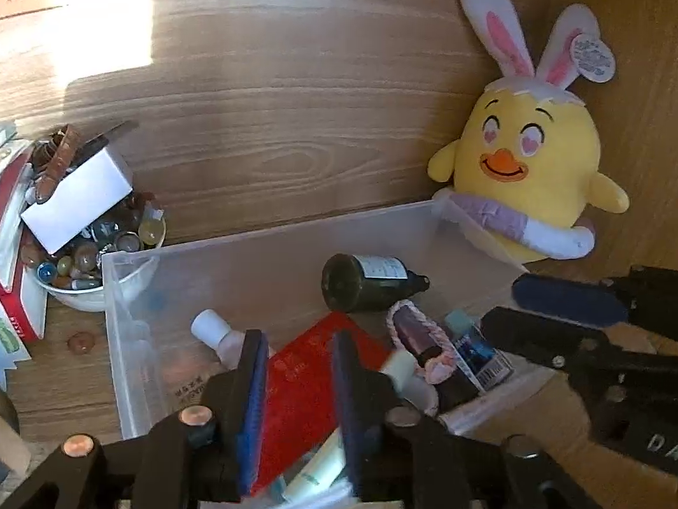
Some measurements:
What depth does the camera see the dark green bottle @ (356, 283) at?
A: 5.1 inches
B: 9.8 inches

B

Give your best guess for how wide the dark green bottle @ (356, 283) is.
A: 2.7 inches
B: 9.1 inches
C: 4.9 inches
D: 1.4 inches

D

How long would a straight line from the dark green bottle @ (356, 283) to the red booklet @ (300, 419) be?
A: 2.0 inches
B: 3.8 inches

B

